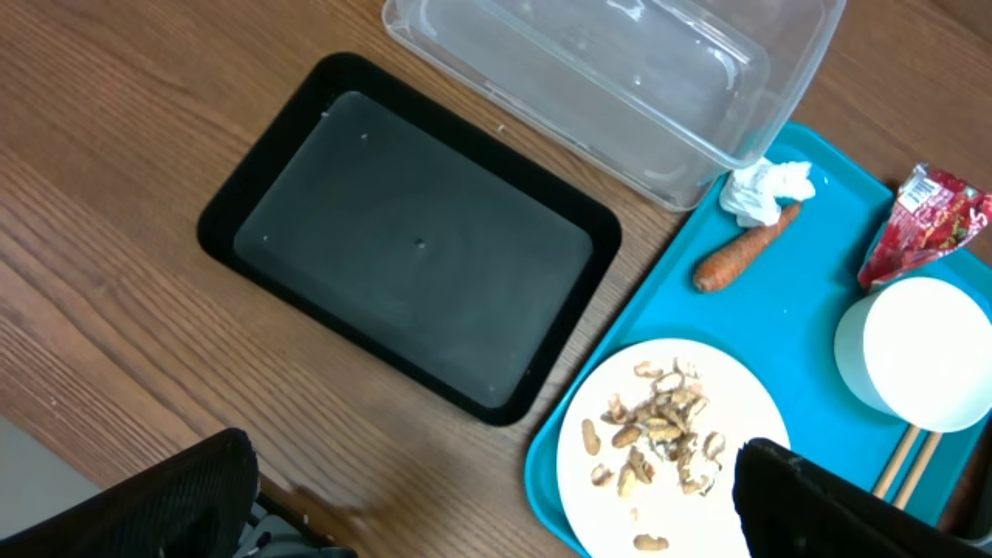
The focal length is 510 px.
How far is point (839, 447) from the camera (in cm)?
41.5
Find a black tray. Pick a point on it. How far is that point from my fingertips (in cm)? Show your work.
Where the fingertips would meet: pixel (491, 458), depth ≈ 9.5 cm
Black tray: pixel (380, 214), depth ≈ 39.9 cm
Ahead = object depth − fingertip depth = 39.9 − 9.5 = 30.4 cm
Right of the fingertips ≈ -9.1 cm
Down from the fingertips ≈ -8.6 cm
Total distance = √(ahead² + right² + down²) = √(30.4² + (-9.1)² + (-8.6)²) = 32.9 cm
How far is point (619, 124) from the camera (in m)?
0.386
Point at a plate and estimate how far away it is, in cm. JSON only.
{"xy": [693, 520], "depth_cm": 38.3}
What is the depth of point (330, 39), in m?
0.419
